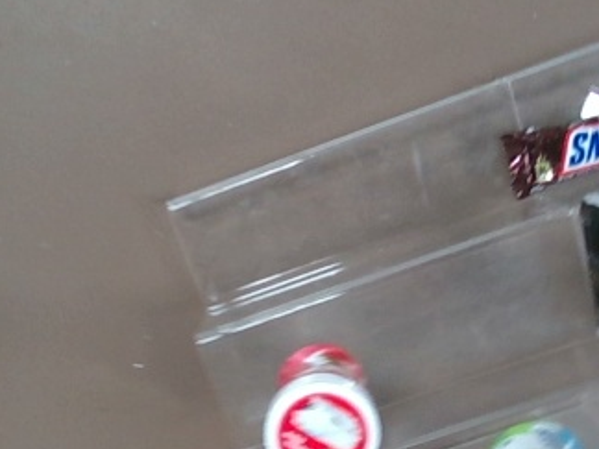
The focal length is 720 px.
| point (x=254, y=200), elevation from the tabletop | 0.000 m. |
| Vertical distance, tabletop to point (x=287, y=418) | 0.172 m. |
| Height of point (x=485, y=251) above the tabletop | 0.066 m. |
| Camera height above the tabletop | 0.496 m. |
